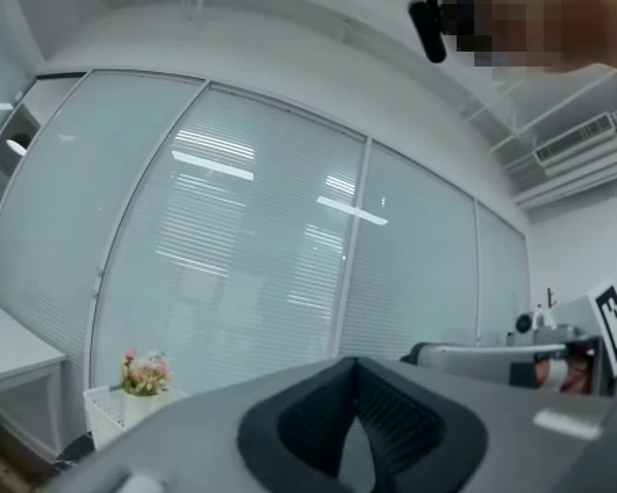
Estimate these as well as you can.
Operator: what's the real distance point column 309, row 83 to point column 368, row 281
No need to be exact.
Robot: 56 inches
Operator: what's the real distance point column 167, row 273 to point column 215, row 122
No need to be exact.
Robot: 33 inches
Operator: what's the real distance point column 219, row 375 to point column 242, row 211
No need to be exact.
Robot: 29 inches
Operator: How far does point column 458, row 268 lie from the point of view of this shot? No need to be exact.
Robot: 46 inches
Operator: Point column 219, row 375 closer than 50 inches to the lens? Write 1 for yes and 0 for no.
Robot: 1
